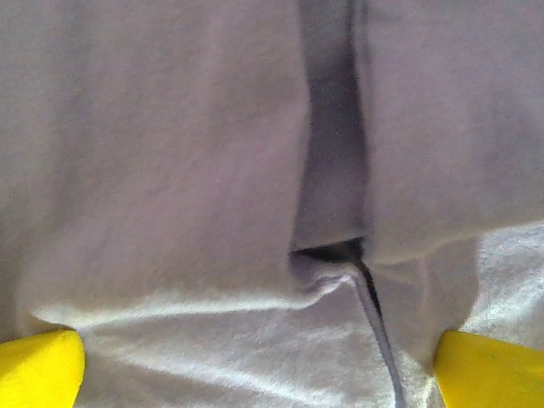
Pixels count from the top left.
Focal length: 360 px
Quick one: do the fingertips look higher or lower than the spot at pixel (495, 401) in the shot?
higher

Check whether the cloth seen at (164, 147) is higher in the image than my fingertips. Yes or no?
yes

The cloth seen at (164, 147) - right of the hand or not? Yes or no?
no

